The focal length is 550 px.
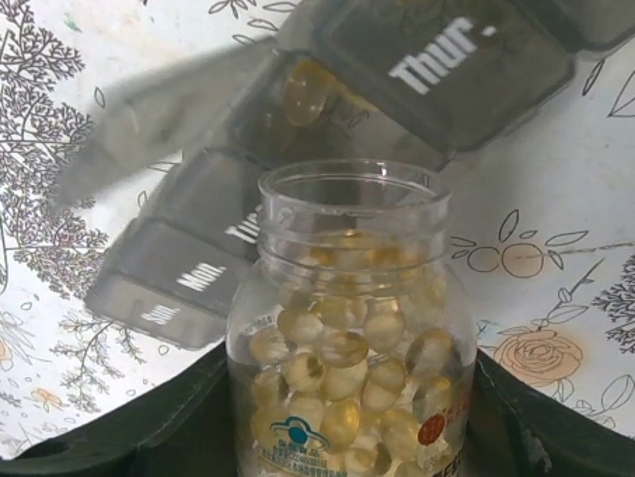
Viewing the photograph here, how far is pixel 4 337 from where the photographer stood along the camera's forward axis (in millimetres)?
257

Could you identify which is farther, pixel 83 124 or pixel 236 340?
pixel 83 124

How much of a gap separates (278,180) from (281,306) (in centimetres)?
2.5

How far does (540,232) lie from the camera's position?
136mm

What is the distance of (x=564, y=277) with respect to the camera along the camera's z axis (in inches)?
5.66

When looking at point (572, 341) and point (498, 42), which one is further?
point (572, 341)

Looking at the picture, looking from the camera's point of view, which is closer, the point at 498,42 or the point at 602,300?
the point at 498,42

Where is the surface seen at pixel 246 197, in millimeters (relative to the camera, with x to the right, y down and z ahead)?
(-17, -10, 135)

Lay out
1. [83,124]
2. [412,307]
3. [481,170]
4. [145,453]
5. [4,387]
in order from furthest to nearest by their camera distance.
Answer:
[4,387] → [83,124] → [481,170] → [412,307] → [145,453]

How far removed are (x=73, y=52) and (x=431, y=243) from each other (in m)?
0.101

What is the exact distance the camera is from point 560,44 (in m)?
0.106

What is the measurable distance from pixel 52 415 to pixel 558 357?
273mm

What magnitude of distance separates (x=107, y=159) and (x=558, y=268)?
5.07 inches

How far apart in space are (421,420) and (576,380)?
0.098 metres

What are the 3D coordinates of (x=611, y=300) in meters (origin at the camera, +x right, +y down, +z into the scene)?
(0.081, 0.017, 0.144)

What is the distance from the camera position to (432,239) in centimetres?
9.9

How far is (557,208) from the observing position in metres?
0.130

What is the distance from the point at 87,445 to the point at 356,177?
0.068m

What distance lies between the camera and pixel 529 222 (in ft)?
0.444

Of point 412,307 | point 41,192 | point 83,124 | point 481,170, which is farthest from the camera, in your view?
point 41,192

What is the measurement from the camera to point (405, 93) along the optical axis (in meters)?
0.121

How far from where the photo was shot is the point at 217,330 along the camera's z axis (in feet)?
0.535

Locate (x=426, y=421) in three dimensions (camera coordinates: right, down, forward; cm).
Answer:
(2.0, 3.4, 9.8)
